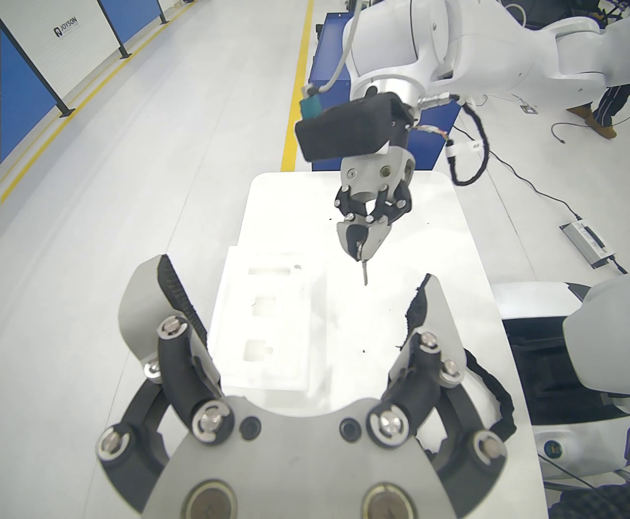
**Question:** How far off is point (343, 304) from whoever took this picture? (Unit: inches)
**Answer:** 20.3 in

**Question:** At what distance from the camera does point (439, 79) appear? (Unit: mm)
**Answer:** 223 mm

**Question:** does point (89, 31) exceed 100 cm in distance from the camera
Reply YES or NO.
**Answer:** YES

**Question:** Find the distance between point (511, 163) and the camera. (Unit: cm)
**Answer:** 153.8 cm

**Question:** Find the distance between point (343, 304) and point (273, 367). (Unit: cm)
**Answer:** 19.5 cm

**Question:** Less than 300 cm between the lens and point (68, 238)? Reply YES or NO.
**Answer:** YES

